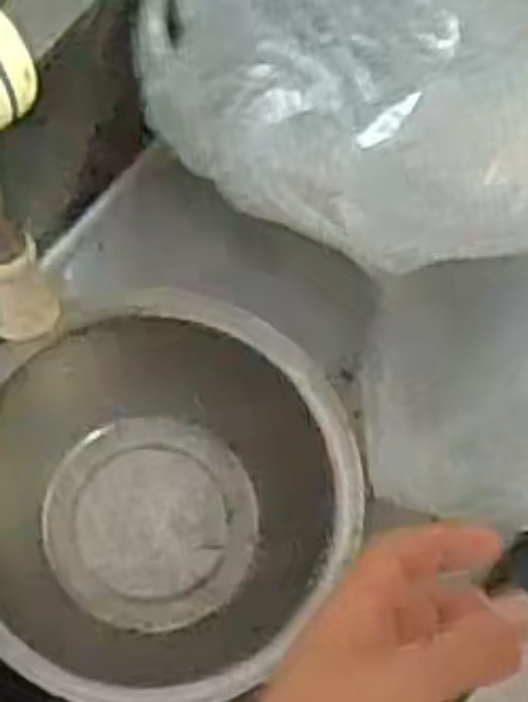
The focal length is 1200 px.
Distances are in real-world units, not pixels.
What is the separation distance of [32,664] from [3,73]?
1.195 feet

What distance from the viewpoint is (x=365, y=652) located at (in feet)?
1.432

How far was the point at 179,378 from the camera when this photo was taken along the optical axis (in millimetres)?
878

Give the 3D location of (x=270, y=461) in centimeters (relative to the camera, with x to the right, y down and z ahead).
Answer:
(0.5, 8.2, 89.1)

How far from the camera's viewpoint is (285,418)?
2.921 ft

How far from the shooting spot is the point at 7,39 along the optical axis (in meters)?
0.622

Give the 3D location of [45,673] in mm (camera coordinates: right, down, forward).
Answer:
(-140, 207, 751)

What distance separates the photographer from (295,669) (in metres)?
0.430

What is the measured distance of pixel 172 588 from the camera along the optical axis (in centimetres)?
87.0

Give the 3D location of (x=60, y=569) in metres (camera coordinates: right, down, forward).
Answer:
(-0.146, 0.156, 0.845)

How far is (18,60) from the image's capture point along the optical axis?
0.622 meters

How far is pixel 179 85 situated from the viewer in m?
0.620

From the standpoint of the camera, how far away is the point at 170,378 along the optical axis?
0.877 m
